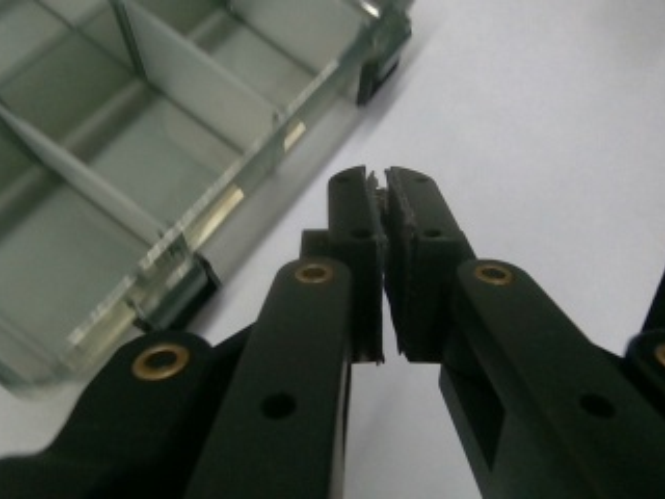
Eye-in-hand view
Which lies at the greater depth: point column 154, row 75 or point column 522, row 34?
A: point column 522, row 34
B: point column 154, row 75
A
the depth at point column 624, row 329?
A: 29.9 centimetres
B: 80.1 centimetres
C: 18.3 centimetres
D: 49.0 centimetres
C
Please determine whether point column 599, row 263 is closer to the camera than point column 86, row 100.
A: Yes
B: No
B
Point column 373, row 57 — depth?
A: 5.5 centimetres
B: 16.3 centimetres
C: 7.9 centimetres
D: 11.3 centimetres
B
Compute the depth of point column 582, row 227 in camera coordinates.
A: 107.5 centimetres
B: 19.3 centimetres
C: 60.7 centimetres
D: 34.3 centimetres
B
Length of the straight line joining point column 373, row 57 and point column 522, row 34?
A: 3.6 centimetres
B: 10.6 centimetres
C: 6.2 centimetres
B
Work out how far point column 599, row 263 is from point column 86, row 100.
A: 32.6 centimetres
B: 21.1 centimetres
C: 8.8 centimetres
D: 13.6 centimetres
B
